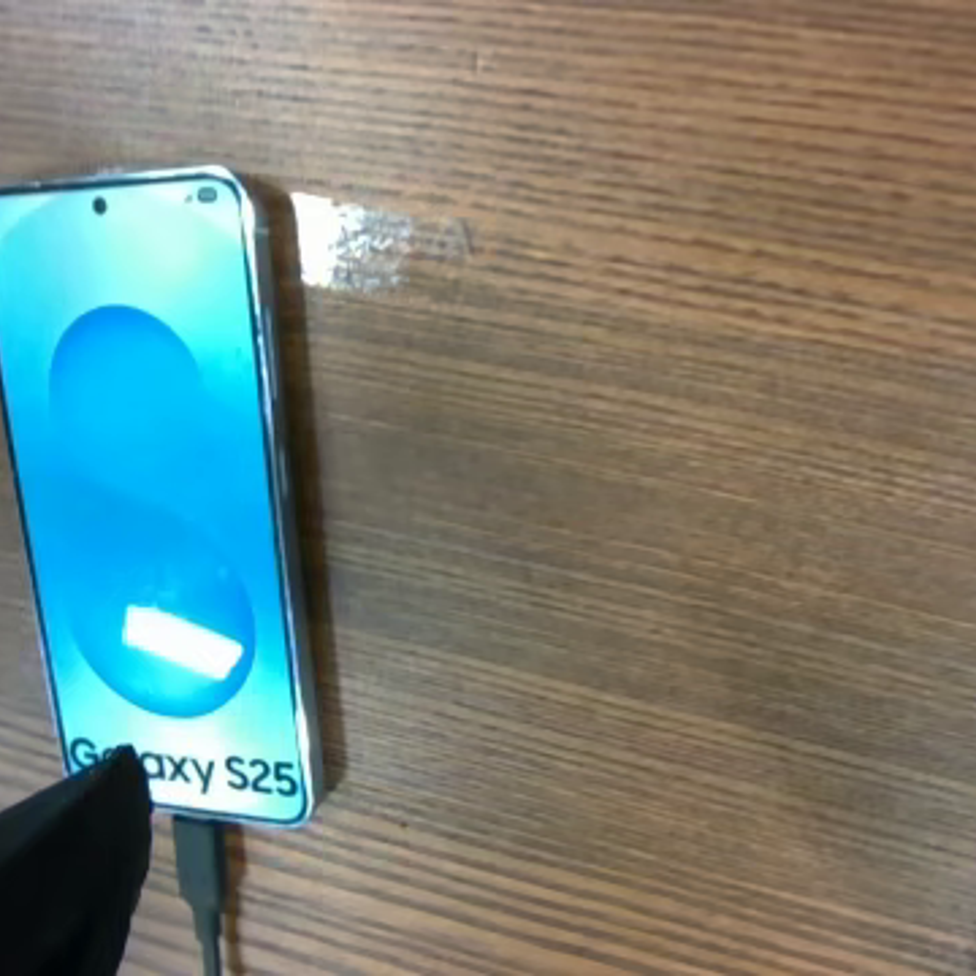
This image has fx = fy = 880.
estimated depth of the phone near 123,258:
0.181 metres
